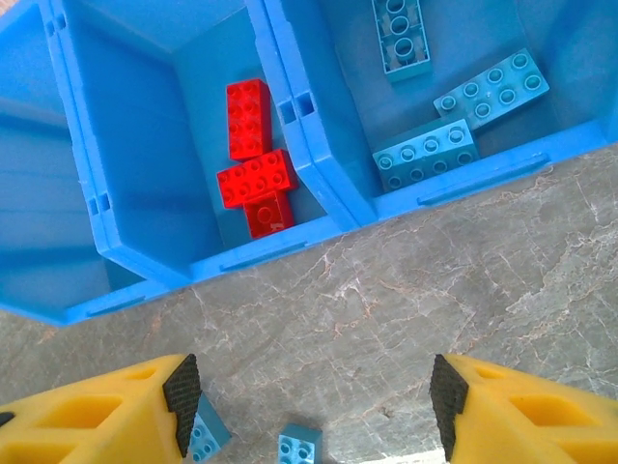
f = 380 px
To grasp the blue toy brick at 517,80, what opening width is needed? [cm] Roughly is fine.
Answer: 3
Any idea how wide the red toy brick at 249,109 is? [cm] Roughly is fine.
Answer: 4
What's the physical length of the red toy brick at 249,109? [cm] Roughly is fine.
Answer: 6
